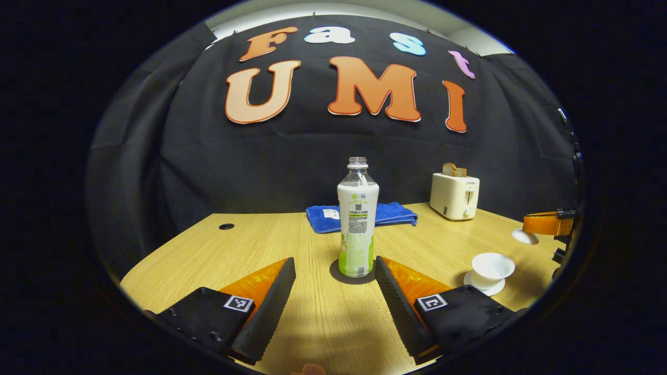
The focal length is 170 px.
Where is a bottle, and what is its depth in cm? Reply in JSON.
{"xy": [357, 186], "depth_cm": 21.6}
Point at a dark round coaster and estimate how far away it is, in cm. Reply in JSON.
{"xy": [348, 280], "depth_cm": 25.9}
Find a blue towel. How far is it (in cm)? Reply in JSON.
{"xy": [392, 214], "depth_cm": 52.6}
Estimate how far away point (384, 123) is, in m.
0.577
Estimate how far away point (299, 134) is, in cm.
54.9
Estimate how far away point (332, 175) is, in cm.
60.5
